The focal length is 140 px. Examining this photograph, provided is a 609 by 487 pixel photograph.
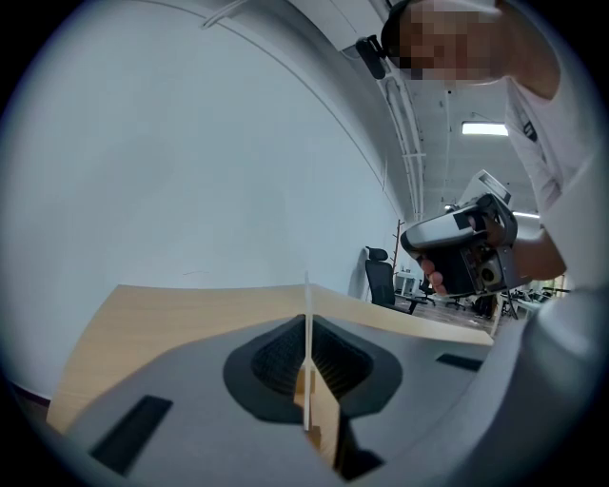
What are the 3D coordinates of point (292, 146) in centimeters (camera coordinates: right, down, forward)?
(-7.2, -54.6, 70.2)

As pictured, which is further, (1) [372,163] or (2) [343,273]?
(1) [372,163]

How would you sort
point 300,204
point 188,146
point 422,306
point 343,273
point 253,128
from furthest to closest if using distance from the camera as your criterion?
point 422,306
point 343,273
point 300,204
point 253,128
point 188,146

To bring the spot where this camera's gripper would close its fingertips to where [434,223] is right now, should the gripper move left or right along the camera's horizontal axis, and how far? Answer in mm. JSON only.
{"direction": "right", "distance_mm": 124}

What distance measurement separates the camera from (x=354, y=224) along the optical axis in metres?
1.323

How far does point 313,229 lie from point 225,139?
67.4 centimetres

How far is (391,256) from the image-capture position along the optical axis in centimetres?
278.1

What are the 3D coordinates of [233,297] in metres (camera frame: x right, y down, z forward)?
(-0.271, 0.195, 0.492)

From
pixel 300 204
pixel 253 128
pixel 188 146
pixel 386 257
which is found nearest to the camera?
pixel 188 146

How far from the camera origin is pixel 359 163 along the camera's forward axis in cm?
129.2

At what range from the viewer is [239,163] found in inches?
20.61

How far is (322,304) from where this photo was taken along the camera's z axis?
0.583m

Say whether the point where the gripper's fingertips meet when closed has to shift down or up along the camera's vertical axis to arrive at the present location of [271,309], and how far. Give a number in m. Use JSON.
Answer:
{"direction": "down", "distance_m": 0.171}

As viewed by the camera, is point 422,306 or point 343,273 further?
point 422,306

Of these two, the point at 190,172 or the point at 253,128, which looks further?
the point at 253,128

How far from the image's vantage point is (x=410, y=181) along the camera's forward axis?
2325mm

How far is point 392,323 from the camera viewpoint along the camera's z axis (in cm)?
46.2

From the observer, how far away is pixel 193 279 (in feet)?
1.489

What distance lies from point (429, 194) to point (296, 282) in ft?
17.278

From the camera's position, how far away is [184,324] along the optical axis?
0.259 meters

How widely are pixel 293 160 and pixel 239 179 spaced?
340mm

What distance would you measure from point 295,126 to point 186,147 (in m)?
0.599

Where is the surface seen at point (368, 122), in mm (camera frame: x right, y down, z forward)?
(831, -1630, 1460)

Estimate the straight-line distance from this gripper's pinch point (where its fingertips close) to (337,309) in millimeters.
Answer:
499

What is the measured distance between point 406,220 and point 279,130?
16.884 ft

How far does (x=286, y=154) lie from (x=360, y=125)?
128.6 centimetres

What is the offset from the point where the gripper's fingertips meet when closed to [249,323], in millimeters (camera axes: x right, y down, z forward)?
(-163, 164, 245)
